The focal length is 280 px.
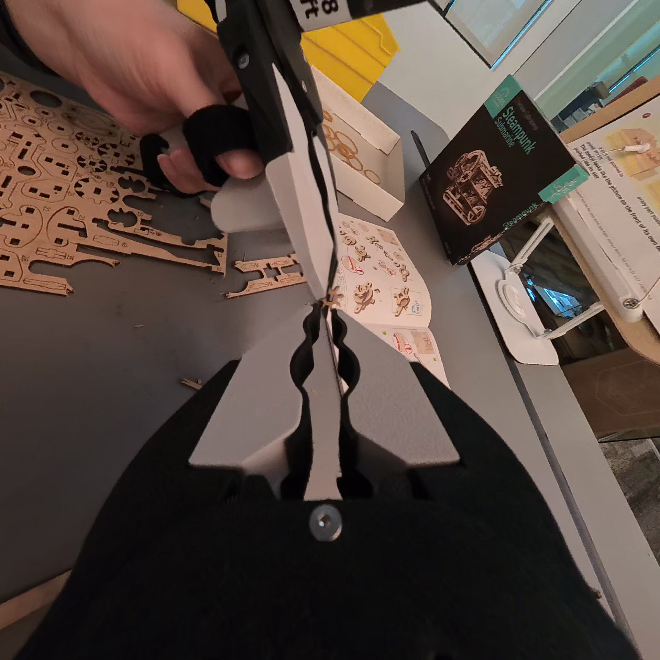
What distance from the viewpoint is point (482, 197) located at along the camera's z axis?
0.389 meters

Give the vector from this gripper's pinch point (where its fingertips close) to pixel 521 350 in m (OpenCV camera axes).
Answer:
(0.295, 0.044, 0.269)

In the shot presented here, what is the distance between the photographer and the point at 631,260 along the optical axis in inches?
12.14

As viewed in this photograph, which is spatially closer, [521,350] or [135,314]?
[135,314]

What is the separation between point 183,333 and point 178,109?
126 mm

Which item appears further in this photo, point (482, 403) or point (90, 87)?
point (482, 403)

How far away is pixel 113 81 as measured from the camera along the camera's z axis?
145 millimetres

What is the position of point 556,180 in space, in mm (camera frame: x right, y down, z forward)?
(256, -169, 314)

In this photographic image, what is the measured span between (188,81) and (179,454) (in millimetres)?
165

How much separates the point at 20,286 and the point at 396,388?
0.199 meters

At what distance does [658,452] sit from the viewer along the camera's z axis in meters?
2.700

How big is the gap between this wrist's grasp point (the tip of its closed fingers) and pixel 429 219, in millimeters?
389

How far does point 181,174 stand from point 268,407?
167 millimetres

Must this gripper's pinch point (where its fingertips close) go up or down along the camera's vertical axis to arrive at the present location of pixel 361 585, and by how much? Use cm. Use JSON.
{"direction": "down", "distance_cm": 5.3}

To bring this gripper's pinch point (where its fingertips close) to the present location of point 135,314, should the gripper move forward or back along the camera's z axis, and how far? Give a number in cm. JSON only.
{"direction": "forward", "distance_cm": 2.0}

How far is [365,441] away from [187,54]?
0.190 metres

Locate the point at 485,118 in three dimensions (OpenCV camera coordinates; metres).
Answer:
(0.224, -0.304, 0.399)

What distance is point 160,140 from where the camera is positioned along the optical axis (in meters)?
0.170

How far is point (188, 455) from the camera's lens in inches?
2.58

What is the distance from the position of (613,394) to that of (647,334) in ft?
8.106

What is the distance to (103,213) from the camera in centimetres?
18.5

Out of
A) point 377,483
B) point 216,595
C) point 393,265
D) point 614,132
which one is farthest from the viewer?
point 614,132

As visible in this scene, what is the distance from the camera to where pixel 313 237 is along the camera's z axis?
0.431ft

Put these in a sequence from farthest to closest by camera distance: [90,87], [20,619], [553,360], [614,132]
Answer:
[553,360] → [614,132] → [90,87] → [20,619]

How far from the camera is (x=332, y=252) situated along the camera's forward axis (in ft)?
0.464

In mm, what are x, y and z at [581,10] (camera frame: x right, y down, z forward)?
(2009, -2556, 2212)
